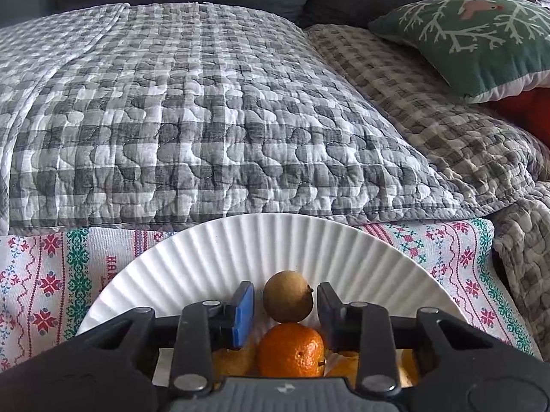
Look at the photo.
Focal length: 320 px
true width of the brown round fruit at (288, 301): 23 mm
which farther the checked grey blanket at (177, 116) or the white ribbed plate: The checked grey blanket
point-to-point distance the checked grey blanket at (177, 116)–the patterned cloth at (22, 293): 163 mm
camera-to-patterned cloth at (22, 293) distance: 142 mm
